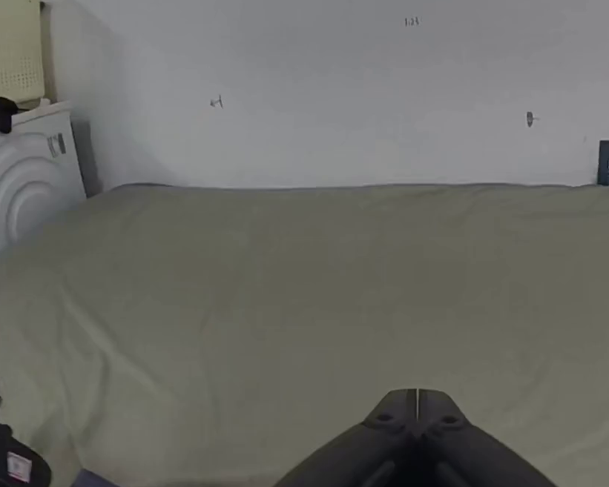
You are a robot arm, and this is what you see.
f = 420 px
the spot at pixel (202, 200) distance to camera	121.6 cm
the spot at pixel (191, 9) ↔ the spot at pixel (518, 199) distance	116.1 cm
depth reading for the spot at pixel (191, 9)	122.9 cm
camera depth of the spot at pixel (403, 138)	117.6 cm
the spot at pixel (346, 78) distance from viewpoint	116.1 cm
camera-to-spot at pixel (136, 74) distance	139.2 cm
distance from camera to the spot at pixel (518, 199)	93.5 cm
